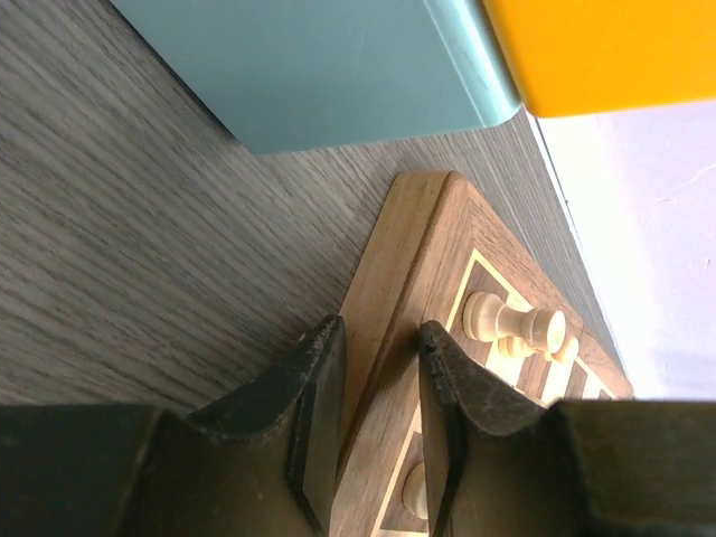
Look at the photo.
Give an estimate of the distance between the spot at (x=394, y=195) and the spot at (x=300, y=481). Give it in inches.
Answer:
4.3 in
Does the spot at (x=58, y=458) or the spot at (x=291, y=254) sit farther from the camera?
Answer:
the spot at (x=291, y=254)
Compute the depth of the spot at (x=394, y=195) in camera coordinates. Give it in inches.
Answer:
6.5 in
Which one is deeper in the image, the spot at (x=300, y=481) or the spot at (x=5, y=336)?
Answer:
the spot at (x=5, y=336)
In this photo, does the spot at (x=370, y=128) lie less than 2 in from the point the shot was taken from? (Y/N)
Answer:
N
Estimate how far from the lens the spot at (x=606, y=461) is. Give it in inches.
Answer:
1.2 in
